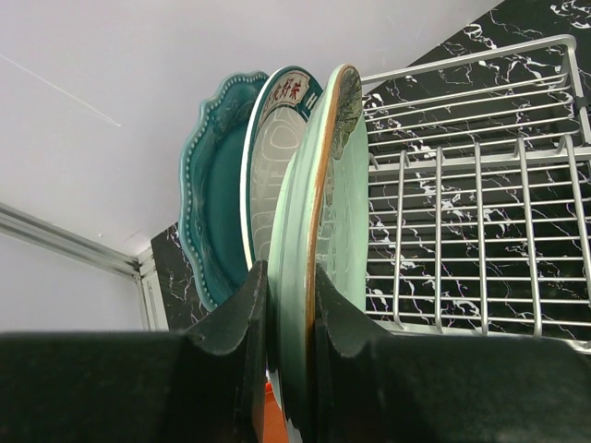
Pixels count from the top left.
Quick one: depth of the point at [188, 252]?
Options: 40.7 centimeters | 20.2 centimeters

20.2 centimeters

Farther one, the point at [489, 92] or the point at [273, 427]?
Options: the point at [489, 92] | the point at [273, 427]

the point at [489, 92]

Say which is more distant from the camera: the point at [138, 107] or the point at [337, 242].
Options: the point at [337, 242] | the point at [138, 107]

the point at [138, 107]

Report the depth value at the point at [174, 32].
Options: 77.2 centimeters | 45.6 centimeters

45.6 centimeters

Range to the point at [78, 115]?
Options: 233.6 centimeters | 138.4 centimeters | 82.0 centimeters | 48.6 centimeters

48.6 centimeters

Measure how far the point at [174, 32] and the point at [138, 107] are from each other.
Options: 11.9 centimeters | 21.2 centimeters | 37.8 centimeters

11.9 centimeters

